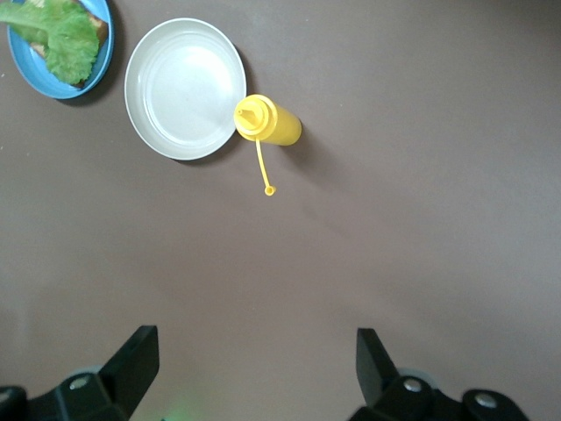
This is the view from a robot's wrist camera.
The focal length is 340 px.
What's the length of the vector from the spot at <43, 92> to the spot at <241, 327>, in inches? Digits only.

19.9

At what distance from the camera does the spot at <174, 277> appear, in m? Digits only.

0.577

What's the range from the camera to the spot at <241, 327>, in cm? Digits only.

55.9

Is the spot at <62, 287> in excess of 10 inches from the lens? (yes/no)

Yes.

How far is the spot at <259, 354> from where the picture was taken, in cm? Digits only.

55.8

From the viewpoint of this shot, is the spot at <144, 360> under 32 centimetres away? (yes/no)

Yes.

